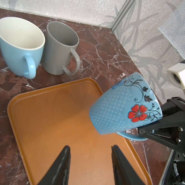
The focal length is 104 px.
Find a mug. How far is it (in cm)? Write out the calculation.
Pixel: (124, 109)
Endpoints: (99, 133), (155, 95)
Span in the image = √((155 - 99)² + (133 - 95)²) = 68 px
True span ≈ 10.5 cm
Depth = focal length · true span / span in the image = 104 · 10.5 / 68 = 16.1 cm
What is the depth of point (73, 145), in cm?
25.8
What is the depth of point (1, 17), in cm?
32.5
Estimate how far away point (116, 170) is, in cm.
8.0
